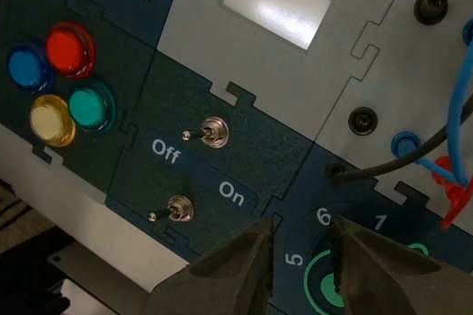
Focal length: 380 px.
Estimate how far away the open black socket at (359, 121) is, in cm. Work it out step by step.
Actual size ≈ 1.4 cm
Edge pixels: (348, 121), (378, 121)
Size in the image = 378 - 348 = 30 px
Depth = focal length × actual size / size in the image = 380 × 1.4 / 30 = 17.7 cm
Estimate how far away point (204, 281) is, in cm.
8.6
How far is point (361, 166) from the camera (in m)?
0.190
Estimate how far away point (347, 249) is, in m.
0.114
